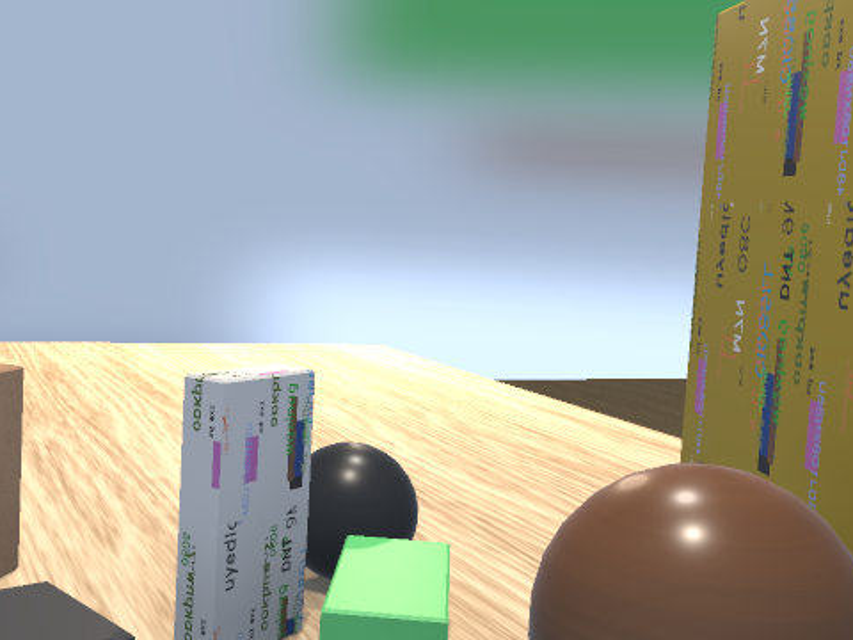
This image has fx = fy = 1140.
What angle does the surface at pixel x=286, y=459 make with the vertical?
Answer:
~0°
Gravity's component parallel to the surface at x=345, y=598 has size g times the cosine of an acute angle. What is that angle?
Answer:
~90°
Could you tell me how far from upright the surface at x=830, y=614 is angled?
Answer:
~27°
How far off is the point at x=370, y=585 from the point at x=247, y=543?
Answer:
~1.3 inches
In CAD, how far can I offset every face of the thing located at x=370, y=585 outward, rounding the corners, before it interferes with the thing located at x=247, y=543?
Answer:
~0.4 inches
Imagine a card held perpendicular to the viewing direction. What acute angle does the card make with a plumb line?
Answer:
~5°
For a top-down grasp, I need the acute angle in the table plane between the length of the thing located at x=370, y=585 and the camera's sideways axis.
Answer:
~89°
